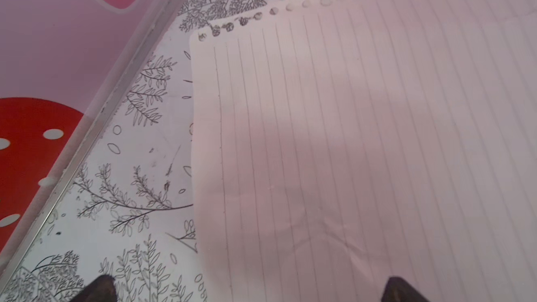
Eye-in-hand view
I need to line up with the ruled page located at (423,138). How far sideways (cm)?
7.8 right
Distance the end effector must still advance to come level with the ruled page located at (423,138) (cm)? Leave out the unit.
4.9
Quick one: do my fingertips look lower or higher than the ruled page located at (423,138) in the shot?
lower
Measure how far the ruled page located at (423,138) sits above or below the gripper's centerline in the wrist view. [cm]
2.8 up
